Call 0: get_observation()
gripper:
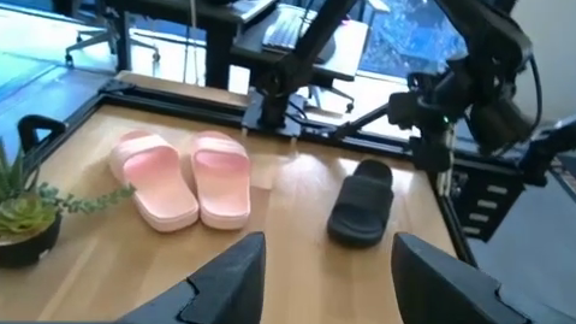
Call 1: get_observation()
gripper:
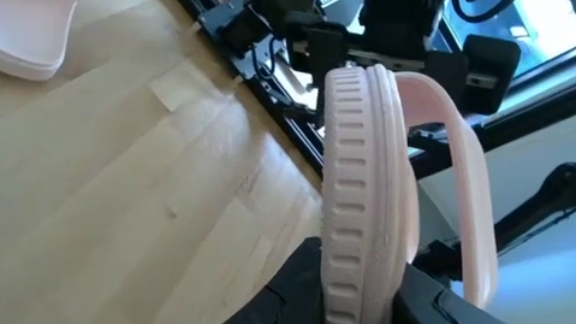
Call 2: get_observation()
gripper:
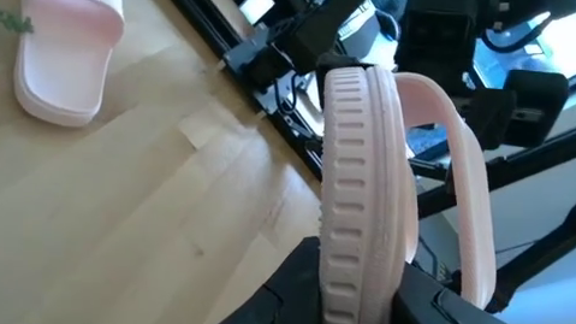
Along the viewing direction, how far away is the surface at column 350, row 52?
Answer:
95.0 cm
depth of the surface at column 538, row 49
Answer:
295.5 cm
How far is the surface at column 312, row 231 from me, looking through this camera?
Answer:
66.1 cm
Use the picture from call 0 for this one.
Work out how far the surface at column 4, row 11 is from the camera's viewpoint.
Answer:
356.6 cm
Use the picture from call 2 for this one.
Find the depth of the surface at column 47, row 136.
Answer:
39.6 cm
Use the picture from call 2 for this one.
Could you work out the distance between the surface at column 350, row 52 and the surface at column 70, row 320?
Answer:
81.0 cm
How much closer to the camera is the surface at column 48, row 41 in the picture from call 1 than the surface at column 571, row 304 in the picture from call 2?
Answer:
261.1 cm
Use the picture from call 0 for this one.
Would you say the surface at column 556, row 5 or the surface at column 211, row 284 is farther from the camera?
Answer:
the surface at column 556, row 5
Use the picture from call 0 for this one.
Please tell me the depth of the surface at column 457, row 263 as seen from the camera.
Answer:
8.2 cm
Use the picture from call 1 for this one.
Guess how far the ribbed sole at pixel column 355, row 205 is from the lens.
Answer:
7.8 cm
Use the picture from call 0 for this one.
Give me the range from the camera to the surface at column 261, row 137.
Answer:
86.5 cm
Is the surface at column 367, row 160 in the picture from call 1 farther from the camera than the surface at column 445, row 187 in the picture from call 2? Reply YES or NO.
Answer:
NO
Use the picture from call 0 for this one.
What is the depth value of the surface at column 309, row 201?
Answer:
70.7 cm
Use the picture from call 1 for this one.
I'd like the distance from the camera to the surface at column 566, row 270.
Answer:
310.8 cm
